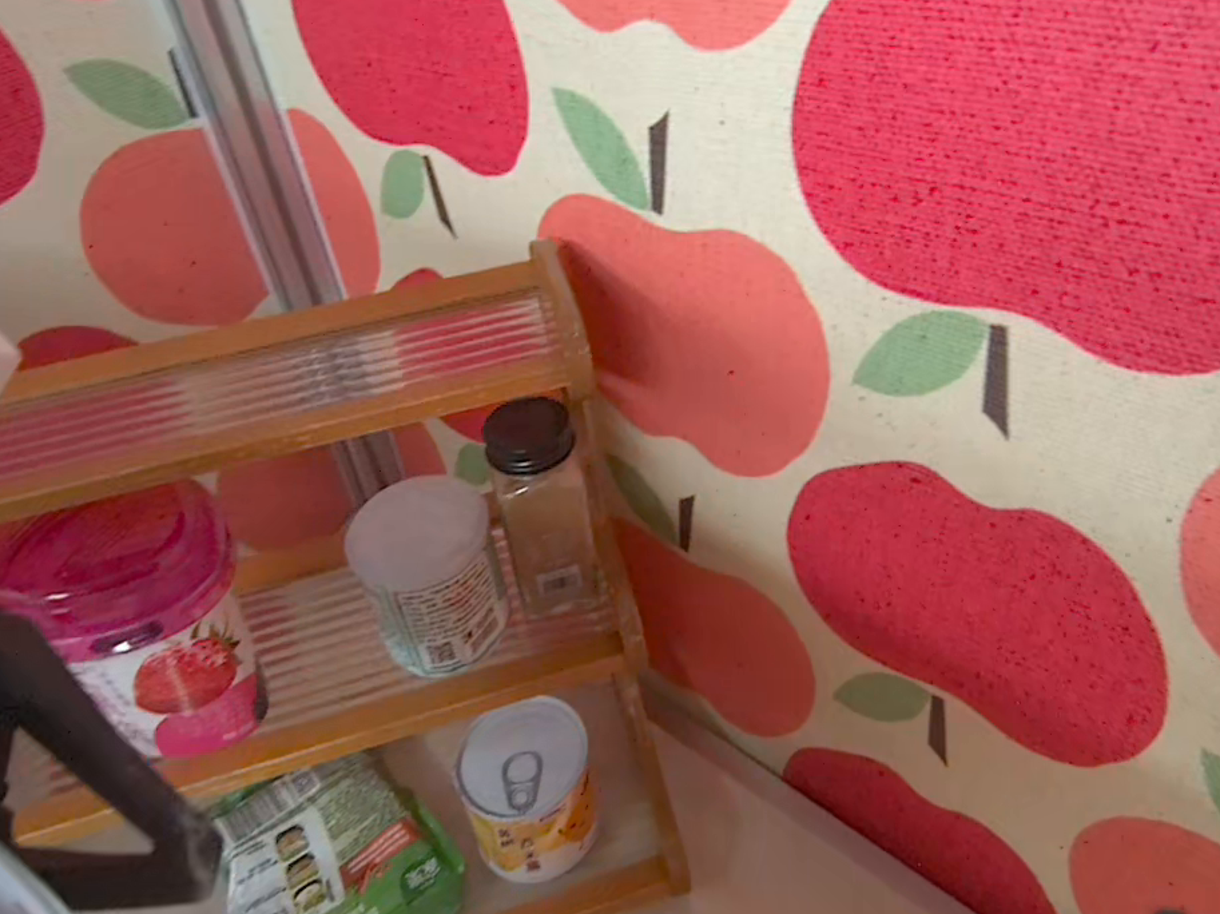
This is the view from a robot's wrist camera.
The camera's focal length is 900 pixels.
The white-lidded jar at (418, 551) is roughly 6.1 cm across.
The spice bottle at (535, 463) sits 42.5 cm from the camera.
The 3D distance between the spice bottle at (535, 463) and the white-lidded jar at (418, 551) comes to 6.9 cm.
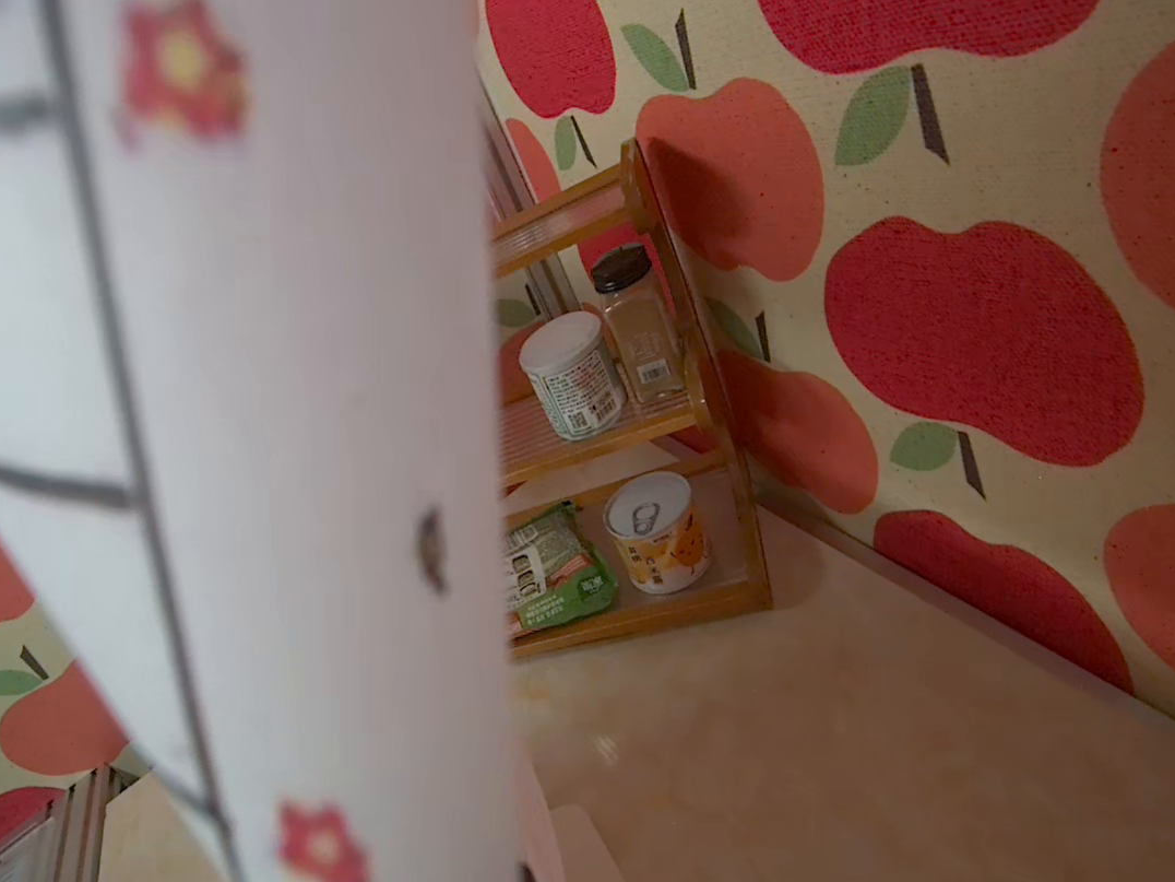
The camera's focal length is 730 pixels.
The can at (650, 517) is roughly 6.7 cm across.
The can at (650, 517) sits 59.9 cm from the camera.
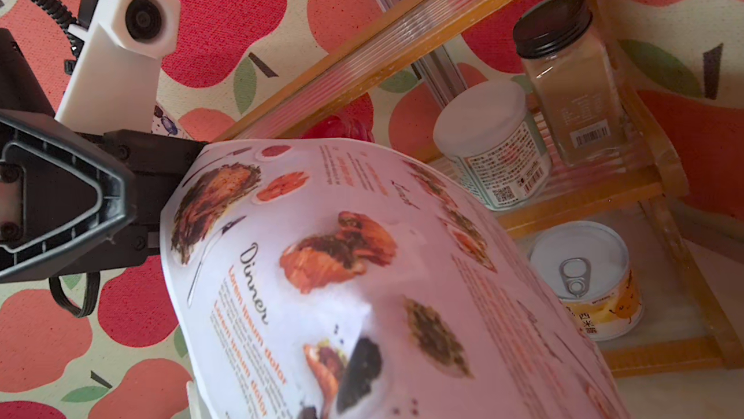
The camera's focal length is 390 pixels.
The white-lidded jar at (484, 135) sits 27.5 cm from the camera.
